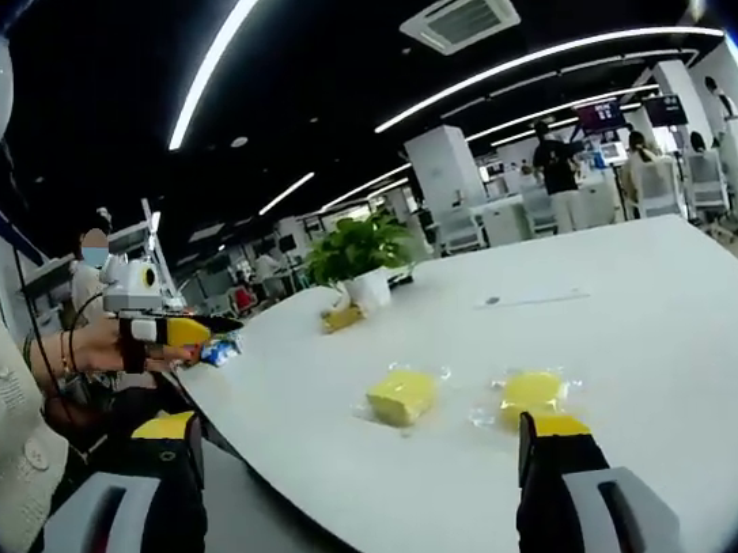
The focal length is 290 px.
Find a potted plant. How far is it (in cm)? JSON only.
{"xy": [352, 256], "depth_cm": 88.0}
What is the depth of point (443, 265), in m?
1.231
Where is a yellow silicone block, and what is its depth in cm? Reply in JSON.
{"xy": [404, 394], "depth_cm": 38.2}
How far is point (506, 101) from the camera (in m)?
4.553
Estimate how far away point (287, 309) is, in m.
1.703
